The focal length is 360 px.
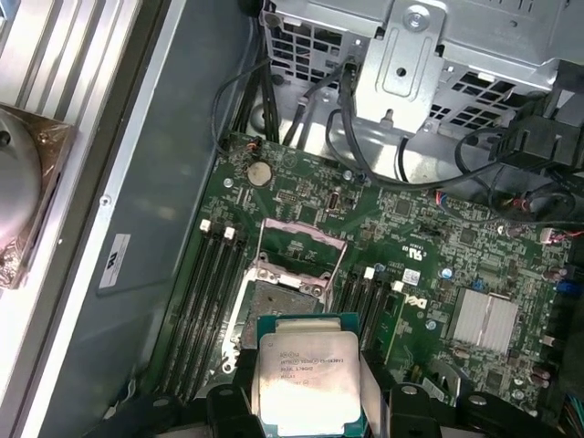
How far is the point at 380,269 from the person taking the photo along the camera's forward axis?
11.44 inches

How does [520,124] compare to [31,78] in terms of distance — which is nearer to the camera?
[520,124]

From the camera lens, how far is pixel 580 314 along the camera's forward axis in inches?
10.87

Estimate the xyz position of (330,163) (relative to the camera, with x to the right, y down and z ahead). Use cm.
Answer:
(3.4, -5.0, 30.4)

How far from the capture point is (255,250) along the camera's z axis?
30.1 cm

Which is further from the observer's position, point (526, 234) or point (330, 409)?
point (526, 234)

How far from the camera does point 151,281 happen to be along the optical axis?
253 mm

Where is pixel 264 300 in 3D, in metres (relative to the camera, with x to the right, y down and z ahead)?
(-0.021, 0.063, 0.295)

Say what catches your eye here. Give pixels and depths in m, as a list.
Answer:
- cpu (305, 369): 0.154 m

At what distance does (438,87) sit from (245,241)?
0.187m

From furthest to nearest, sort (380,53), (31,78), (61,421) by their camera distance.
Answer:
(31,78) > (380,53) > (61,421)

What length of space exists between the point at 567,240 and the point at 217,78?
30.7cm

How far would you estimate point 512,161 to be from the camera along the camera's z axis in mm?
247

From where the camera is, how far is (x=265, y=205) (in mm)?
305

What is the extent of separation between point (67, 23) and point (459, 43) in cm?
35.3

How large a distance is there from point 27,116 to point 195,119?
0.651 feet

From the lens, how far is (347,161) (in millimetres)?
303

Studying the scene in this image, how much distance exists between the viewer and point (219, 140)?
302mm
